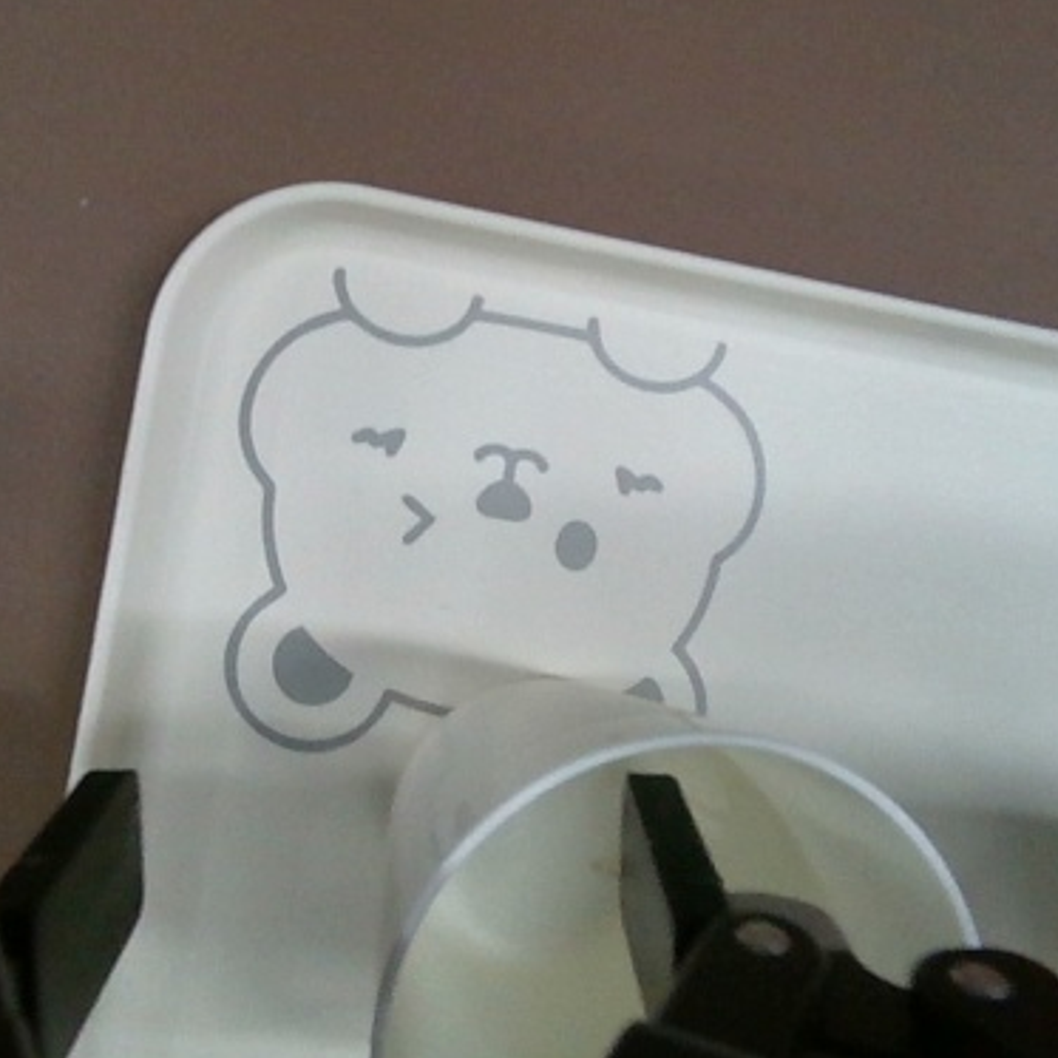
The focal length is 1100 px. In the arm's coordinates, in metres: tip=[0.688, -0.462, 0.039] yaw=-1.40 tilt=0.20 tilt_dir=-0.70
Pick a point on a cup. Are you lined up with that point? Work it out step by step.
Cup: pixel (506, 997)
Going straight down, the gripper lands at: (379, 856)
Gap right in the image ≈ 0.026 m
Gap up in the image ≈ -0.040 m
Image right, in the arm's axes = (cos(yaw), sin(yaw)) = (cos(-1.40), sin(-1.40)) = (0.170, -0.985)
Image up, in the arm's axes = (-sin(yaw), cos(yaw)) = (0.985, 0.170)
Move = gap right × image right + gap up × image up = 0.026 × (0.170, -0.985) + (-0.040) × (0.985, 0.170) = (-0.035, -0.032) m
New position = tip + move = (0.688, -0.462) + (-0.035, -0.032) = (0.653, -0.494) m
Distance to move = √((-0.035)² + (-0.032)²) = 0.047 m
Lined up (within 0.02 m)? 0.047 ≥ 0.02, so no
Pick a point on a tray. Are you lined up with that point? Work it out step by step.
Tray: pixel (1011, 568)
Going straight down, the gripper lands at: (379, 856)
Gap right in the image ≈ 0.134 m
Gap up in the image ≈ 0.037 m
Image right, in the arm's axes = (cos(yaw), sin(yaw)) = (cos(-1.40), sin(-1.40)) = (0.170, -0.985)
Image up, in the arm's axes = (-sin(yaw), cos(yaw)) = (0.985, 0.170)
Move = gap right × image right + gap up × image up = 0.134 × (0.170, -0.985) + 0.037 × (0.985, 0.170) = (0.059, -0.126) m
New position = tip + move = (0.688, -0.462) + (0.059, -0.126) = (0.747, -0.588) m
Distance to move = √(0.059² + (-0.126)²) = 0.139 m
Lined up (within 0.02 m)? 0.139 ≥ 0.02, so no
